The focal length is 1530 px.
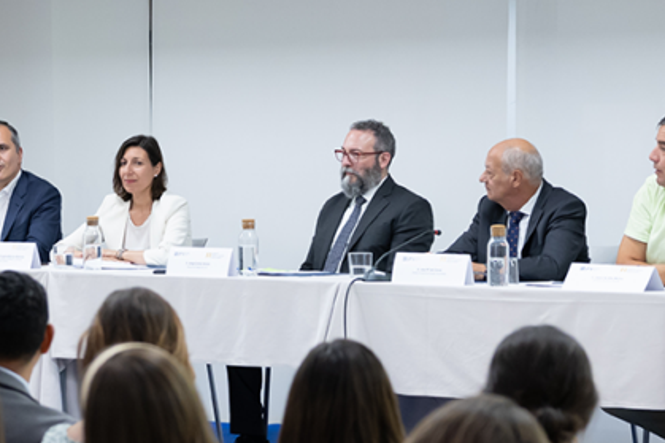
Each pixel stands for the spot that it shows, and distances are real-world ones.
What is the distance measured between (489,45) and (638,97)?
2.36 feet

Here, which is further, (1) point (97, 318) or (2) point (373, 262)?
(2) point (373, 262)

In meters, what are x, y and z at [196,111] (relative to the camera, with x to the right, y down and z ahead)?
(-0.68, -0.54, 7.59)

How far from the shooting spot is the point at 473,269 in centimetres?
528

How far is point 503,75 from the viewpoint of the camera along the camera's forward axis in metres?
6.82

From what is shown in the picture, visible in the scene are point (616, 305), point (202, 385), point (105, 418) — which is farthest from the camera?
point (202, 385)

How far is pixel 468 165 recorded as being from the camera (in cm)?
688

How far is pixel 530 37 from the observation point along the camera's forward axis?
6742mm

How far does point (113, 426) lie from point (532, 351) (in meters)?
0.81

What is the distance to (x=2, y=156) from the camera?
6536mm

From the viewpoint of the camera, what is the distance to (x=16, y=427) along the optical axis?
9.79 ft

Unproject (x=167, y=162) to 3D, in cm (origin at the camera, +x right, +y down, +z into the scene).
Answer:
(-83, -29, 768)

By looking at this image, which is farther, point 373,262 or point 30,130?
point 30,130

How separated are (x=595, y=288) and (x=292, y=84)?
2.84 metres

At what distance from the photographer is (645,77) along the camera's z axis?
649cm

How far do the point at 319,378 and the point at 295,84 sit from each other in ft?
16.2

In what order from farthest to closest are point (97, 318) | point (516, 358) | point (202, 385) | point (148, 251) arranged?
point (202, 385) > point (148, 251) > point (97, 318) > point (516, 358)

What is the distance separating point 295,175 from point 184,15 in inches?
39.6

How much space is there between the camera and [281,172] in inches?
290

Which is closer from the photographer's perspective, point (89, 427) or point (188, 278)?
point (89, 427)

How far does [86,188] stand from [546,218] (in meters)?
3.10

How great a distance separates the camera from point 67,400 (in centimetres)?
558

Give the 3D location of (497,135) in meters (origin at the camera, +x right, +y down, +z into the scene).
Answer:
(0.73, -0.38, 6.82)
